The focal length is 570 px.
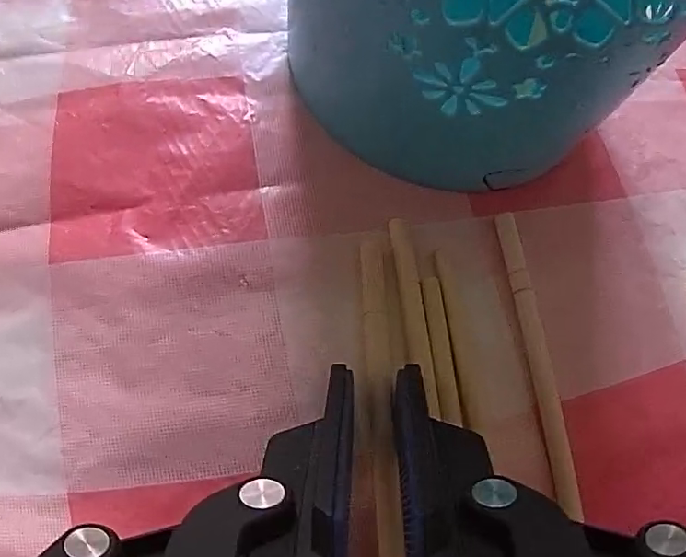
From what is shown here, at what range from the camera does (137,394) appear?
0.404 ft

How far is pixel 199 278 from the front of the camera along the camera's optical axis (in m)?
0.136

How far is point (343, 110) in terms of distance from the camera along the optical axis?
0.471ft

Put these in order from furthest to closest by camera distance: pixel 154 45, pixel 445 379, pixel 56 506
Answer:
1. pixel 154 45
2. pixel 445 379
3. pixel 56 506

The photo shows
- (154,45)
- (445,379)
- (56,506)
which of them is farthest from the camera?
(154,45)

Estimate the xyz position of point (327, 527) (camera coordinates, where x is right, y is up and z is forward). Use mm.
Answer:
(-3, -37, 78)

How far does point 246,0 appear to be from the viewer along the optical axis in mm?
171

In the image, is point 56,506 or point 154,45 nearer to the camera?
point 56,506

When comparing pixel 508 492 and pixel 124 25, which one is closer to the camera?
pixel 508 492

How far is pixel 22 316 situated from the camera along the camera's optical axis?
124 mm

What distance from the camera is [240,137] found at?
15.2 centimetres

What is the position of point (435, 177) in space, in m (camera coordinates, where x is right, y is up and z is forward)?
(0.025, 0.027, 0.150)

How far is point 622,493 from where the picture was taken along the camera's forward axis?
0.430 feet

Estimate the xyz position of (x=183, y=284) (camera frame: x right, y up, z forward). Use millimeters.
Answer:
(-39, -2, 134)

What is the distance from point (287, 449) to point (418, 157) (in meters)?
0.082

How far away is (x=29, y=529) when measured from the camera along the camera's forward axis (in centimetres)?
10.6

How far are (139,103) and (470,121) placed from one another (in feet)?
0.303

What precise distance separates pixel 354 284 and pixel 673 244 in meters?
0.107

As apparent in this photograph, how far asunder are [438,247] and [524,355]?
0.121 feet

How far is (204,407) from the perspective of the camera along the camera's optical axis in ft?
0.410

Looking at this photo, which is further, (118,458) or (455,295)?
(455,295)

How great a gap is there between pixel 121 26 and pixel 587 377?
17.5cm
